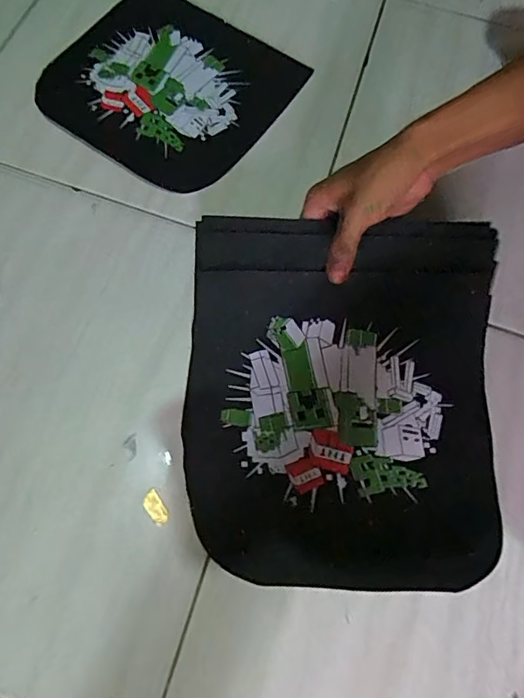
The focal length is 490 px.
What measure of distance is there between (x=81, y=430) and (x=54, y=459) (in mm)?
30

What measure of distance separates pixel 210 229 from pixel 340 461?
0.224 metres

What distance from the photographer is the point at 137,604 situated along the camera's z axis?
0.391m

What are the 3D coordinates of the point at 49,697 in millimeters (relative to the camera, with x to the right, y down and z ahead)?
(-152, 244, 368)

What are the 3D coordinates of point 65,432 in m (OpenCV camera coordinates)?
(-0.165, 0.068, 0.408)

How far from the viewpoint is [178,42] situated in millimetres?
523

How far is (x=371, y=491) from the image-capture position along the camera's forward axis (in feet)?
1.379

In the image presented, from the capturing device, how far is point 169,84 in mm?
507

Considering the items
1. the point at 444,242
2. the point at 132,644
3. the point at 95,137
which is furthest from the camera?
the point at 95,137

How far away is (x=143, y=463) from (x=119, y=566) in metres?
0.077

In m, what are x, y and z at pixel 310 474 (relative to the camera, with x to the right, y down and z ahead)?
(0.037, 0.099, 0.417)

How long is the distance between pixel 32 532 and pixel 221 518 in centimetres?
14.6

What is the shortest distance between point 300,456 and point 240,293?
146 millimetres

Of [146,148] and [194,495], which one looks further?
[146,148]

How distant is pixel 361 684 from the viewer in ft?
1.305

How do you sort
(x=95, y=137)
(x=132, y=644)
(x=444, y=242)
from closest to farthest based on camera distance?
(x=132, y=644) < (x=444, y=242) < (x=95, y=137)

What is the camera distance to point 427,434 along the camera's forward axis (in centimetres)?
43.7

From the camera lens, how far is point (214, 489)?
1.325 ft

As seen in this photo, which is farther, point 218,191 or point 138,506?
point 218,191

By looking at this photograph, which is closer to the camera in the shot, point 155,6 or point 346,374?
point 346,374

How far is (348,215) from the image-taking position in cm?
37.9

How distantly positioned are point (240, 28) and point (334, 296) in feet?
1.181

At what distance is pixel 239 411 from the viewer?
0.422m
